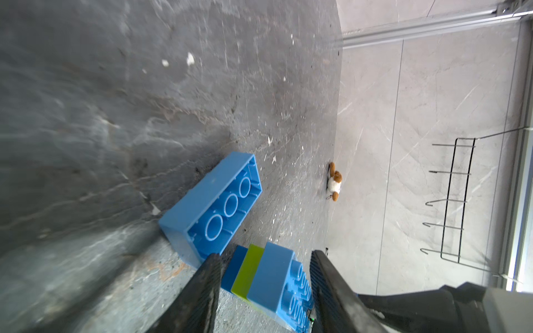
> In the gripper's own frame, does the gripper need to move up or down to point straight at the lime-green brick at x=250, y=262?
down
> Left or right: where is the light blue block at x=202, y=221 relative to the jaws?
left
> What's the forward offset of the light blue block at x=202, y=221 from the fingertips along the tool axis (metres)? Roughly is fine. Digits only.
0.01
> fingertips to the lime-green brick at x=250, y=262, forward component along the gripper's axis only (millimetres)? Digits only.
26
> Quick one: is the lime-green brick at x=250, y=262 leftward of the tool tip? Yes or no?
yes
